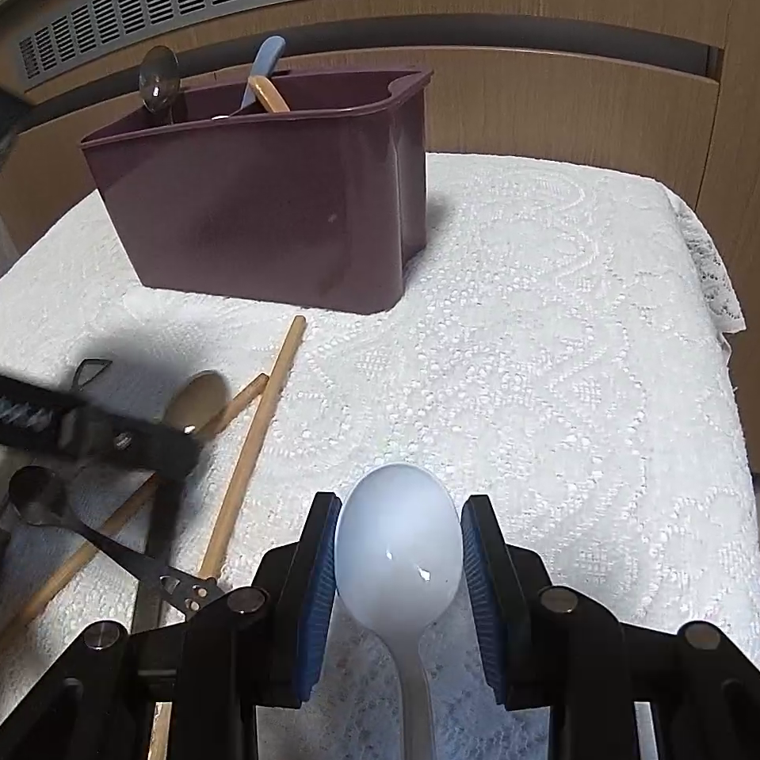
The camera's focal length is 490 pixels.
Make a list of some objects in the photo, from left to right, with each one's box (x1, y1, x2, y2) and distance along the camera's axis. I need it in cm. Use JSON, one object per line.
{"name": "metal spoon", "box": [8, 465, 223, 614], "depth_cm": 16.1}
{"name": "purple plastic bin", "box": [81, 69, 431, 314], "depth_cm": 19.4}
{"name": "metal spoon", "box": [139, 45, 181, 122], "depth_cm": 22.7}
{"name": "wooden chopstick", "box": [247, 75, 291, 113], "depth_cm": 21.4}

